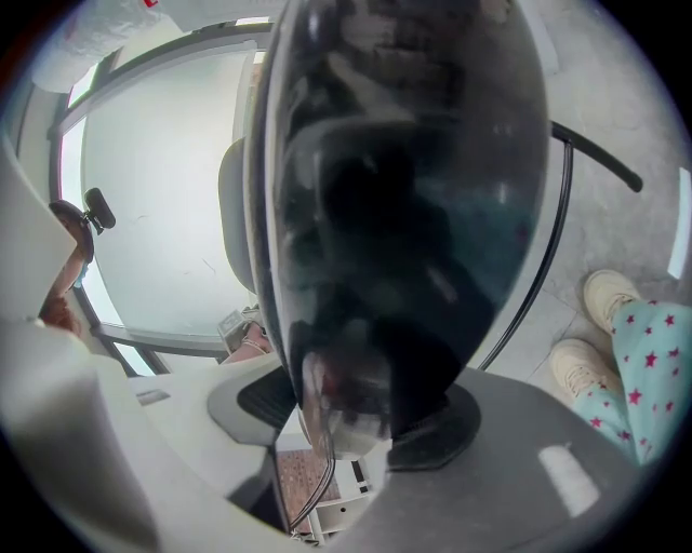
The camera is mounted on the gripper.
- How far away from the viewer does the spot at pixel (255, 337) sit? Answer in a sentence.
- The camera sees the spot at pixel (255, 337) at a depth of 12.2 in.
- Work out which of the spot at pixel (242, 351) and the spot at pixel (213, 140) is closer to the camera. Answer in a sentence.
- Between the spot at pixel (213, 140) and the spot at pixel (242, 351), the nearer to the camera turns out to be the spot at pixel (242, 351).
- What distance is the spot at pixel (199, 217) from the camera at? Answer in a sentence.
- Seen from the camera, the spot at pixel (199, 217) lies at a depth of 22.7 in.
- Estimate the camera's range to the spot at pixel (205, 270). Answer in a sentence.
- The z-distance from the camera to the spot at pixel (205, 270) is 26.8 in.
